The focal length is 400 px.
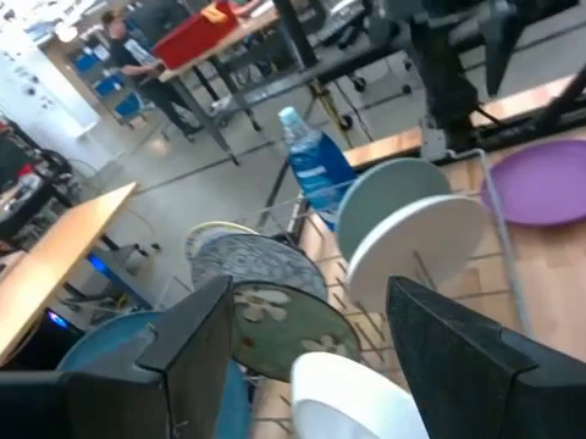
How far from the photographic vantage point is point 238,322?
1.751 feet

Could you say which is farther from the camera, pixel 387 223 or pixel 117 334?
pixel 117 334

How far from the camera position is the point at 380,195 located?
54.9cm

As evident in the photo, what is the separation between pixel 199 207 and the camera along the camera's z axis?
10.939 feet

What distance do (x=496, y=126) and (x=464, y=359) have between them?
83.4 centimetres

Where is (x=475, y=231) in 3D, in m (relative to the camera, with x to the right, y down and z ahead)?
(0.227, 0.015, 0.501)

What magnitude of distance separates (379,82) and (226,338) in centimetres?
352.0

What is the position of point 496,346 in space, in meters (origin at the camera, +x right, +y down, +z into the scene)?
(0.034, 0.022, 0.068)

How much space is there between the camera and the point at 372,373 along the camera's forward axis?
0.291 metres

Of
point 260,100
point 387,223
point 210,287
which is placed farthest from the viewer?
point 260,100

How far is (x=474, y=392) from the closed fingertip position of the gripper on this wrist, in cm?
4.9

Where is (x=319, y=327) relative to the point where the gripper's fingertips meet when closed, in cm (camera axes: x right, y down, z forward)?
(2.7, 11.6, 38.9)

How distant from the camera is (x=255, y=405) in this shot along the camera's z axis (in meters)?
0.629

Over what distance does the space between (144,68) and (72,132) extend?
4.692ft

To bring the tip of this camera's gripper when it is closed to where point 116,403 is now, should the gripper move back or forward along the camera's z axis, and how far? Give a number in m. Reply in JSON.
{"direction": "back", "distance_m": 0.068}

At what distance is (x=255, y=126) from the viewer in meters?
3.938

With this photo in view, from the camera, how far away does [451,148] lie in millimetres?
802

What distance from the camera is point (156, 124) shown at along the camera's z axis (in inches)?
209.82

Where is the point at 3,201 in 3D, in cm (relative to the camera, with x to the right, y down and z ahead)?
(-193.3, -11.8, 253.4)

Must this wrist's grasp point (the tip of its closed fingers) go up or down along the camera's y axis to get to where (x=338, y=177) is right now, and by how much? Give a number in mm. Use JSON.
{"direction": "up", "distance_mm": 100}

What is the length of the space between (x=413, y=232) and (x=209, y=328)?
0.409 metres

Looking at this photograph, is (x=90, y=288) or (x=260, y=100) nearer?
(x=90, y=288)

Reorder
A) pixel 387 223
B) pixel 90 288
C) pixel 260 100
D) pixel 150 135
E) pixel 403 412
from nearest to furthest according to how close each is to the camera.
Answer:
1. pixel 403 412
2. pixel 387 223
3. pixel 90 288
4. pixel 260 100
5. pixel 150 135

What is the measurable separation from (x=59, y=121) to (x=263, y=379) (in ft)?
16.465

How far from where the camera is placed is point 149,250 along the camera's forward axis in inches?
127.82

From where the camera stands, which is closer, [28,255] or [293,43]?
[293,43]

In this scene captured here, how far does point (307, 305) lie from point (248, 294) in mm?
76
